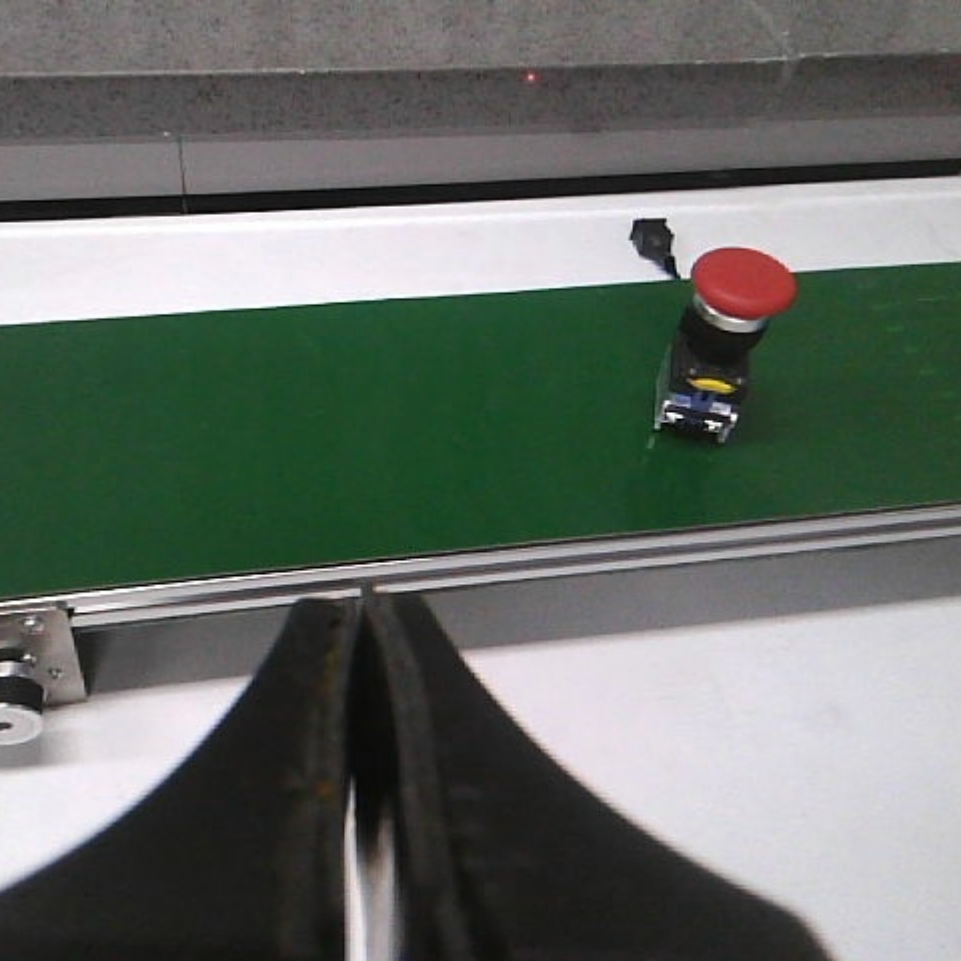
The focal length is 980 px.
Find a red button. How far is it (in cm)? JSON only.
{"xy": [741, 281], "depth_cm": 38.0}
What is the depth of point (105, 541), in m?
0.36
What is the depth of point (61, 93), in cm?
55.1
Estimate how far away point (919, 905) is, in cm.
35.2
